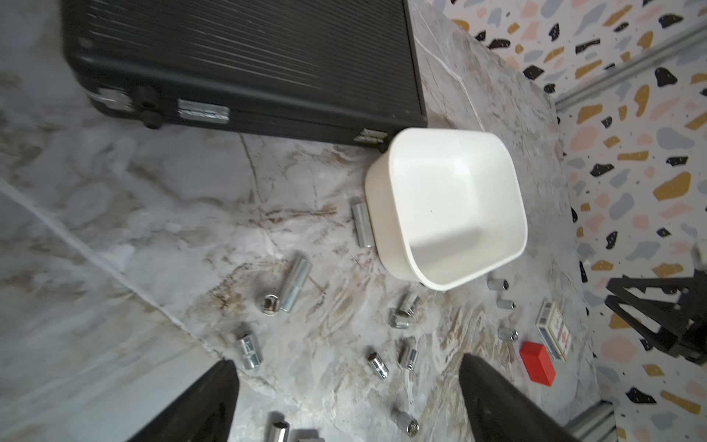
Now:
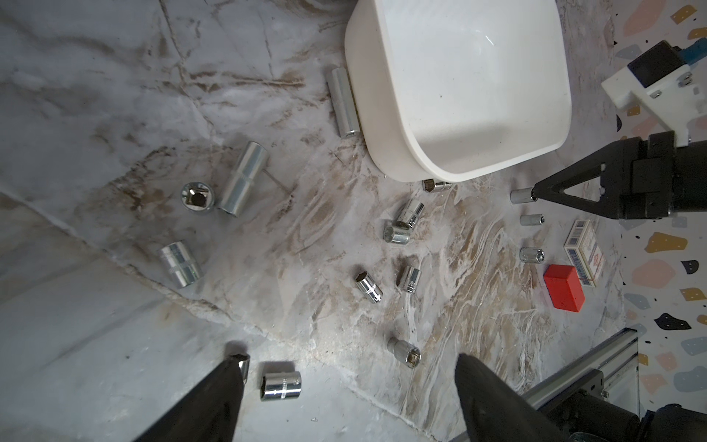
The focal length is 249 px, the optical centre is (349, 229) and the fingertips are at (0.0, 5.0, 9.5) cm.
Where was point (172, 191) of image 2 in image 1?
[246, 294]
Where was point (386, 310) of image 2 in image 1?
[390, 384]
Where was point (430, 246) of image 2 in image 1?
[424, 329]
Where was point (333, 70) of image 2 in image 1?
[357, 205]
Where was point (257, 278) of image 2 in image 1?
[297, 358]
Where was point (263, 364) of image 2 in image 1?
[296, 431]
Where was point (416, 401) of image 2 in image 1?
out of view
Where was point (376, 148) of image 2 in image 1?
[385, 258]
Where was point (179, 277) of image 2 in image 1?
[250, 361]
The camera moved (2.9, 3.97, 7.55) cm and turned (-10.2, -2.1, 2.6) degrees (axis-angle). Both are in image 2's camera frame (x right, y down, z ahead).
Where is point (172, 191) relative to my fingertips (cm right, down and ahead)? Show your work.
In image 1: (246, 294)
Lens distortion: small
Without the rotation = (246, 294) rotated by (10.2, 2.1, -2.6) degrees = (261, 252)
Shift in x = 261 - 172 = 89 px
Pixels from centre = 261 - 349 = -88 px
Depth = (focal length × move right - pixels from centre × move ahead) / shift = (249 × 2.9 - (-88) × 7.55) / 89 = (722.1 - (-664.4)) / 89 = 1386.5 / 89 = 15.6 cm
Right of the camera = (x - centre x) × depth / focal length = (172 - 349) × 15.6 / 249 = -11.1 cm
Down from the camera = (y - centre y) × depth / focal length = (191 - 229) × 15.6 / 249 = -2.4 cm
Offset = (right, down, depth) - fingertips = (-11.1, -2.4, 15.6) - (0.0, 5.0, 9.5) = (-11.1, -7.4, 6.1) cm
Would the fingertips close on that exact spot? no
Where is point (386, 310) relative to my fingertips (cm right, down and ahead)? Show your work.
In image 1: (390, 384)
Lens distortion: small, but non-square pixels can throw off triangulation
Depth ≈ 22.9 cm
Right of the camera ≈ 3.4 cm
Down from the camera ≈ 6.9 cm
Offset = (right, down, depth) - fingertips = (3.4, 6.9, 22.9) - (0.0, 5.0, 9.5) = (3.4, 1.9, 13.4) cm
Would the fingertips close on that exact spot? no
